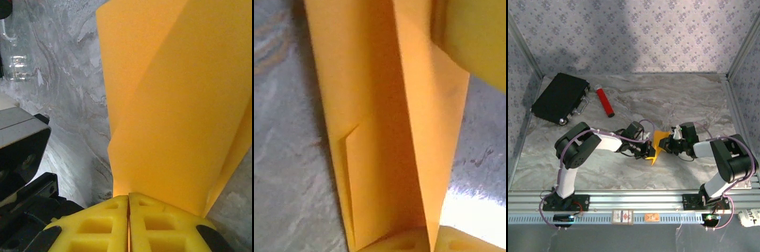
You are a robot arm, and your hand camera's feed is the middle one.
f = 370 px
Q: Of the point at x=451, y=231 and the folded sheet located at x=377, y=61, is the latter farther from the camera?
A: no
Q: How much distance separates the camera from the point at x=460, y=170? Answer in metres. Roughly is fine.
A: 0.11 m
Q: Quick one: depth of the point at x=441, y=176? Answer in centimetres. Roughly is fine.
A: 9 cm
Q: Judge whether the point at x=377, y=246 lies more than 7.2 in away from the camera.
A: no
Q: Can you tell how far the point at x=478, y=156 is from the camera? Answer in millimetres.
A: 116 mm
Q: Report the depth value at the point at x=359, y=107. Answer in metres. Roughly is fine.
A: 0.06 m
